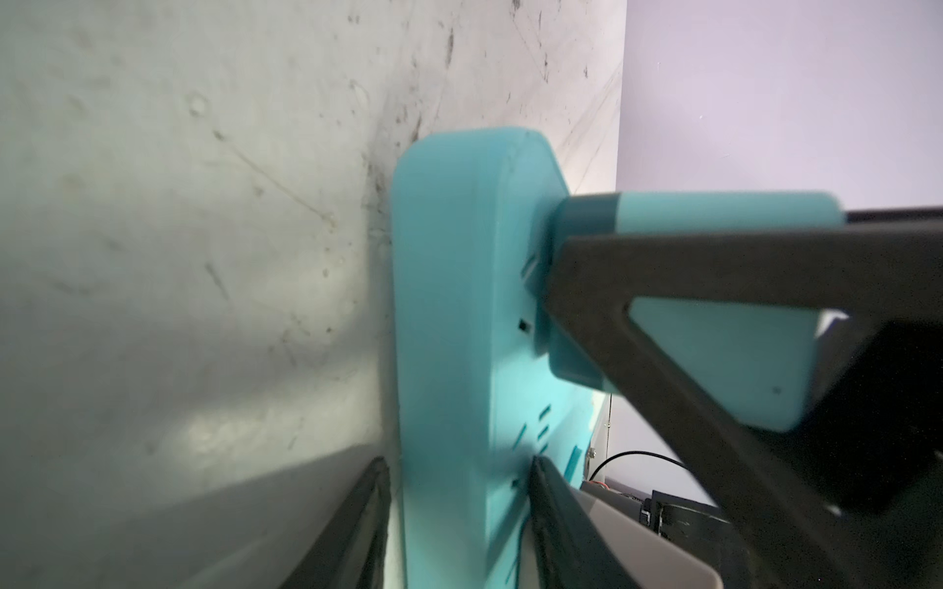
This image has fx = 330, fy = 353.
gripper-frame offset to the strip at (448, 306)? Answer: Left: 0.1 inches, up: 2.1 inches, forward: 0.1 inches
